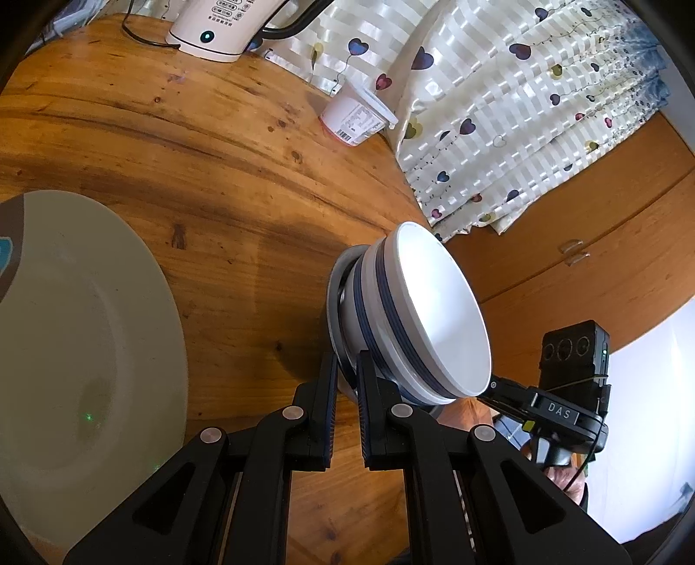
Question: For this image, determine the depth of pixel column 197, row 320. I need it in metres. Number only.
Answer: 0.132

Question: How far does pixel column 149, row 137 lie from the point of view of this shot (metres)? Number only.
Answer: 0.143

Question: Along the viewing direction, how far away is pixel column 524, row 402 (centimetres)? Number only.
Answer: 14.8

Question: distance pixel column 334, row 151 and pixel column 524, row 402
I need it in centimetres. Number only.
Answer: 38.0

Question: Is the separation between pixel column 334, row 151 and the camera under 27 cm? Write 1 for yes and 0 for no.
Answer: 0

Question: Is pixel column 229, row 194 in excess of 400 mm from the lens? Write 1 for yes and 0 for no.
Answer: 0

